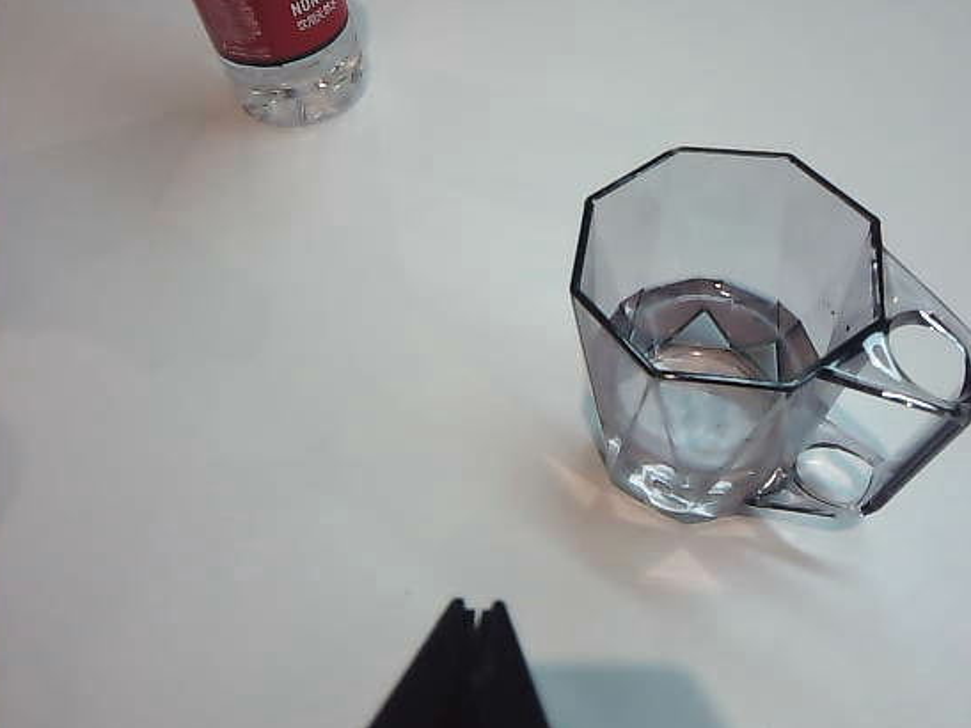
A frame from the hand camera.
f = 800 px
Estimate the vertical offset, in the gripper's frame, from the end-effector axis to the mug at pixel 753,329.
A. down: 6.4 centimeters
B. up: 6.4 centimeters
A. down: 6.4 centimeters
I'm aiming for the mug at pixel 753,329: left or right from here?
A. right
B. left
A. right
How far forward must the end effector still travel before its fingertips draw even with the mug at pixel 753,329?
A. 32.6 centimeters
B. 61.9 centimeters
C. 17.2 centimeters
C. 17.2 centimeters
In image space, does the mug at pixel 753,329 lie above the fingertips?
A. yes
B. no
A. yes
